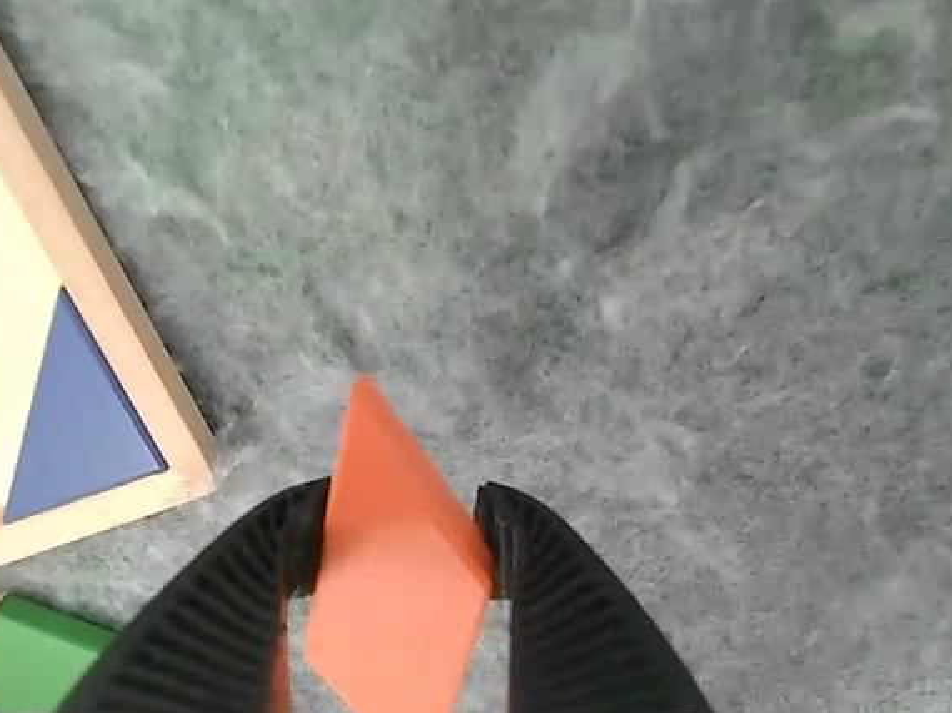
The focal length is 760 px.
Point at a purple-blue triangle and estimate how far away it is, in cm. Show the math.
Position in the image: (87, 442)
Endpoints: (32, 405), (147, 433)
Size in the image = √((147 − 32)² + (433 − 405)²) = 118 px
Physical size ≈ 3.1 cm
Distance = focal length × physical size ÷ size in the image = 760 × 3.1 ÷ 118 = 20.0 cm
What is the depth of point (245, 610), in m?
0.096
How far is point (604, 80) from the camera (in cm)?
15.5
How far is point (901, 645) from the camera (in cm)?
20.3
